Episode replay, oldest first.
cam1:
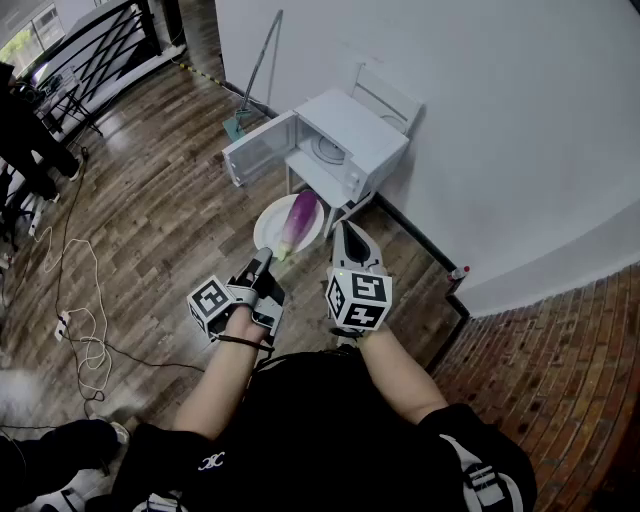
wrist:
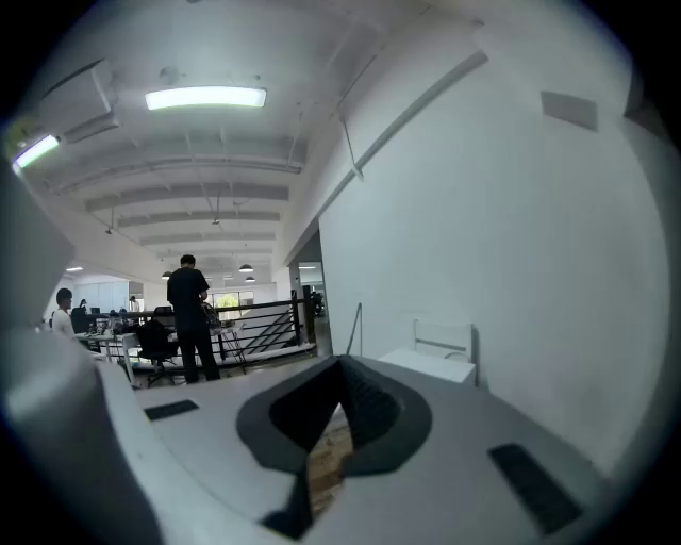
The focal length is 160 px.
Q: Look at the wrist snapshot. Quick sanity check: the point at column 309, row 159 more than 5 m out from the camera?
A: No.
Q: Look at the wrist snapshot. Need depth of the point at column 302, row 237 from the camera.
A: About 2.77 m.
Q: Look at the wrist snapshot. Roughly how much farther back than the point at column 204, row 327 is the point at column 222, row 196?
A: About 1.22 m.
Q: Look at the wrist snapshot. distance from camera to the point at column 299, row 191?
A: About 2.69 m.
